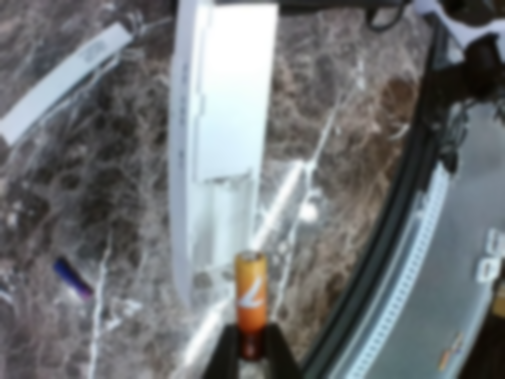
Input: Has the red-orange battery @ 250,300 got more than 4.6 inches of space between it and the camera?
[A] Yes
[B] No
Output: [B]
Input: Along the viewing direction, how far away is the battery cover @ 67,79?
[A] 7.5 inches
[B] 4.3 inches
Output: [A]
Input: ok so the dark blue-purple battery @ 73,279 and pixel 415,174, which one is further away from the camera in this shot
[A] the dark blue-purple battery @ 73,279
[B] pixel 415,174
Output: [B]
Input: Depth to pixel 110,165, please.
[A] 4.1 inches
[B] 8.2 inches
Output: [B]
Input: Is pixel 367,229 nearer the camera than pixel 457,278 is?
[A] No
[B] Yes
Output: [B]
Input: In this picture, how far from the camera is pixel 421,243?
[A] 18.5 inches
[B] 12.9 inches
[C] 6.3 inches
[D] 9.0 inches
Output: [B]
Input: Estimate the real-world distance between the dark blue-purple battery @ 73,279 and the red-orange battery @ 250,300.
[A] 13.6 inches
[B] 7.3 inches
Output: [B]
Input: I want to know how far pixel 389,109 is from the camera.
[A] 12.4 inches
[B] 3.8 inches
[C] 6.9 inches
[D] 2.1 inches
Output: [A]
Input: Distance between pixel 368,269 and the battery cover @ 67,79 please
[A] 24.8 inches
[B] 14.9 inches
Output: [B]
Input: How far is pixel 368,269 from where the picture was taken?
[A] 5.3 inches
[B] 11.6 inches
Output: [B]
